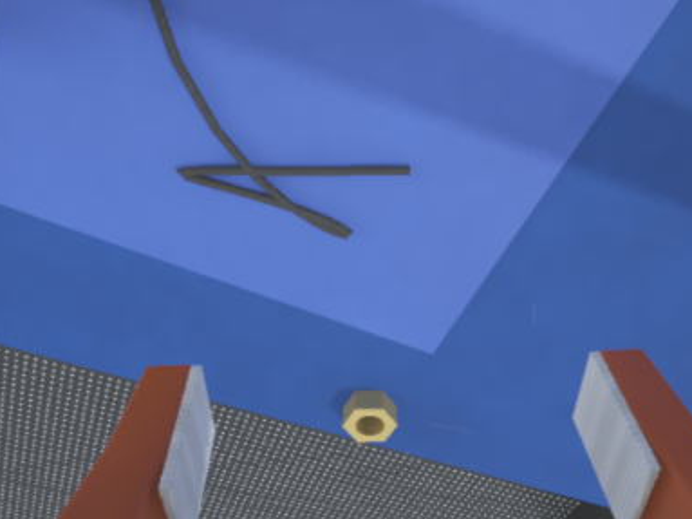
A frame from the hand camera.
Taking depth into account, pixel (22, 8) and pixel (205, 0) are 8 centimetres apart.
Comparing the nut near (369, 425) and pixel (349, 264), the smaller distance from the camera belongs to pixel (349, 264).
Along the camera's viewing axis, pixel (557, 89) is 29 centimetres out.
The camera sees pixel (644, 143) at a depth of 31 centimetres.
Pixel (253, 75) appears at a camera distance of 30 centimetres.
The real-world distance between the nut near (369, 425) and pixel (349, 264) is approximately 13 centimetres.
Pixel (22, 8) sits 28 centimetres from the camera.
